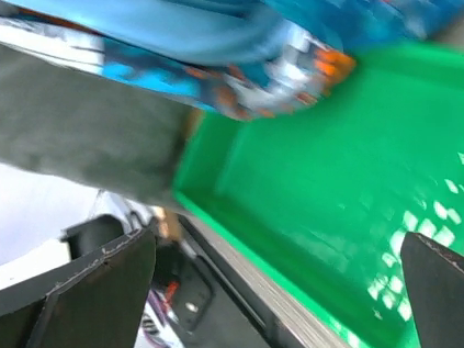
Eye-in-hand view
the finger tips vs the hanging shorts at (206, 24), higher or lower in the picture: lower
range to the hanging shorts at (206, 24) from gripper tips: 288 mm
